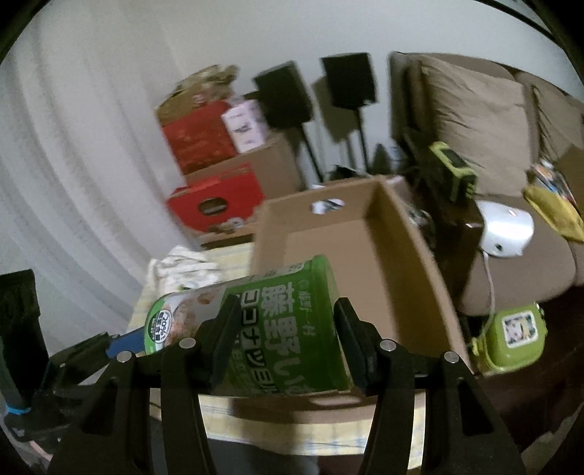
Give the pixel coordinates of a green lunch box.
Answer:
[515,333]

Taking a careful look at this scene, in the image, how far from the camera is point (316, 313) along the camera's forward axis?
0.11 m

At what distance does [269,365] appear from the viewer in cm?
10.3

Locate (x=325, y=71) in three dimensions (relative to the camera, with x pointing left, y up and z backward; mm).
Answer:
(-150, 648, -662)

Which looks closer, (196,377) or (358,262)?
(196,377)

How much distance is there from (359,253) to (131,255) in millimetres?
563

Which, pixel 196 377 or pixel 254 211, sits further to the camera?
pixel 254 211

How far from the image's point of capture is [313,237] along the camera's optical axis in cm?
44.1

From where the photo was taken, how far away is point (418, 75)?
0.56 m

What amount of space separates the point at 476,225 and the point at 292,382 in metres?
0.47

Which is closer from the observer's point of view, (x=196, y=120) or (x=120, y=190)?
(x=120, y=190)

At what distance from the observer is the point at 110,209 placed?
45.5 centimetres

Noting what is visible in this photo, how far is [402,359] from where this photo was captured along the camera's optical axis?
0.214 feet

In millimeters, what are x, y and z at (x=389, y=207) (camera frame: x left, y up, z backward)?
(-169, 57, -340)

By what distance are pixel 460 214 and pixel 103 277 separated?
0.93 m

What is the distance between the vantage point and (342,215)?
43.1 centimetres

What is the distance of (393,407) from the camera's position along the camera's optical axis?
4.6 centimetres

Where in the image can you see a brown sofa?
(485,121)

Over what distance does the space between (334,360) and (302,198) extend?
1.113 ft
